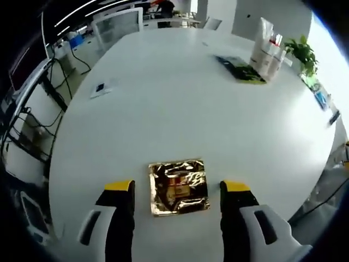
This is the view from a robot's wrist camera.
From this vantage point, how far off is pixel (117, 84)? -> From the lens, pixel (117, 84) is about 21.5 centimeters away.
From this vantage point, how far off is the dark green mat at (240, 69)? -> From the lens, the dark green mat at (240, 69) is about 24.6 centimeters away.
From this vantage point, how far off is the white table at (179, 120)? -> From the lens, the white table at (179, 120) is about 16.2 centimeters away.
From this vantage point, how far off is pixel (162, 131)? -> From the lens, pixel (162, 131) is about 15.3 centimeters away.
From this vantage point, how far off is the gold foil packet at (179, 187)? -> From the lens, the gold foil packet at (179, 187) is about 11.4 centimeters away.
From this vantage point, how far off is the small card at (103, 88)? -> From the lens, the small card at (103, 88) is about 21.2 centimeters away.
